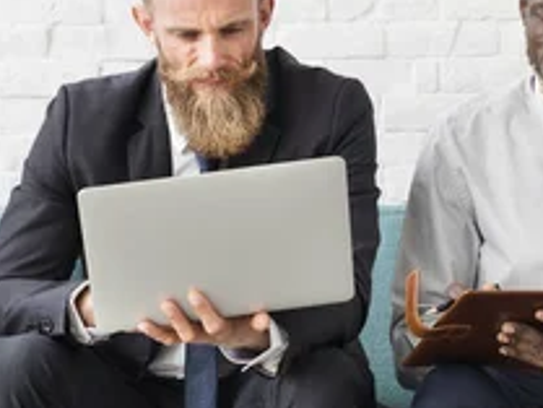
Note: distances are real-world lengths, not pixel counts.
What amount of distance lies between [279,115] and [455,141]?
0.30m

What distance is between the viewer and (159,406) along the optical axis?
3.06m

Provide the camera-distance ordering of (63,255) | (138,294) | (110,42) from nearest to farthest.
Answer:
1. (138,294)
2. (63,255)
3. (110,42)

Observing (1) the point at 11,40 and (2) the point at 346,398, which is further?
(1) the point at 11,40

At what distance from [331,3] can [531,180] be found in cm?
101

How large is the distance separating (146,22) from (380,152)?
43.6 inches

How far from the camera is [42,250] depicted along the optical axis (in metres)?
3.08

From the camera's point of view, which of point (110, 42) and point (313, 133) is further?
point (110, 42)

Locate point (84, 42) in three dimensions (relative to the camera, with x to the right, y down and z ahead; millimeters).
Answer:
(-383, -330, 4066)

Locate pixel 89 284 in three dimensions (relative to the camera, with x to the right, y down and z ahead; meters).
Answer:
(-0.25, 0.11, 2.76)

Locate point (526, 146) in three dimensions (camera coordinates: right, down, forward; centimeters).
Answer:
(41, -9, 316)

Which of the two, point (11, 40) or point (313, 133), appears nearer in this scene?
point (313, 133)

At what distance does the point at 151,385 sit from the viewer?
3073 mm

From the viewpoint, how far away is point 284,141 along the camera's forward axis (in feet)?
10.1

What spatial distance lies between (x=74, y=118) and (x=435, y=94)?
3.72 ft

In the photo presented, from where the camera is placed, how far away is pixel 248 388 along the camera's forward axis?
299 cm

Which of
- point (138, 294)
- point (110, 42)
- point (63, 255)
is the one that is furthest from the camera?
point (110, 42)

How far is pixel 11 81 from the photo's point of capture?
13.4 ft

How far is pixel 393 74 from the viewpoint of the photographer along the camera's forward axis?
13.2ft

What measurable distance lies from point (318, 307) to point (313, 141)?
11.6 inches

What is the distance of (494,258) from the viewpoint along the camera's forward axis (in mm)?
3140

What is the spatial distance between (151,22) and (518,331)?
75 cm

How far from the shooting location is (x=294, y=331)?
9.38 ft
